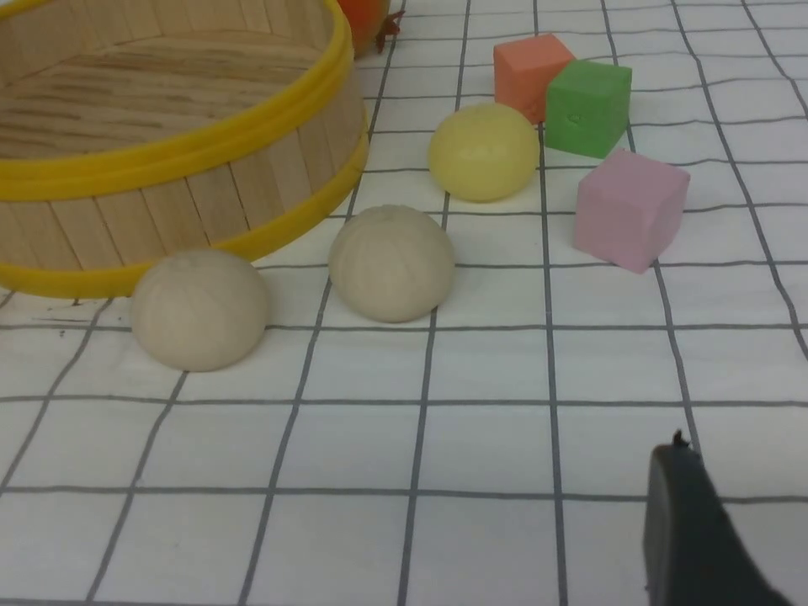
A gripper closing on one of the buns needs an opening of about 2.0 in.
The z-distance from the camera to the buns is 11.8 in.
